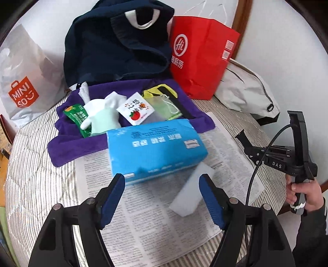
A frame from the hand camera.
* **closest between pixel <261, 182> and the blue tissue pack at <156, 150>:** blue tissue pack at <156, 150>
* **the purple towel at <67, 148> camera range (inches):** 7.4
* **pixel <151, 81> z-depth (inches):** 13.2
* **est. distance the purple towel at <67, 148> to the blue tissue pack at <156, 150> (inches):** 6.7
* **excess range of pixel <67, 124> relative to pixel <112, 235> (inches):** 2.8
* **pixel <258, 84> z distance from camera (inches):** 11.8
* **camera range to pixel <101, 141> (inches):** 8.6
